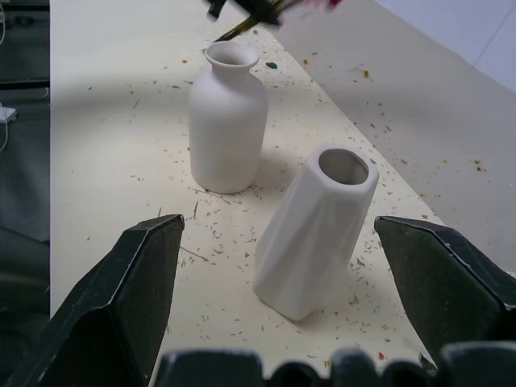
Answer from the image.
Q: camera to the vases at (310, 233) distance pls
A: 19.0 centimetres.
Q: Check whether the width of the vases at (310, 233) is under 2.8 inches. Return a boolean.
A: True
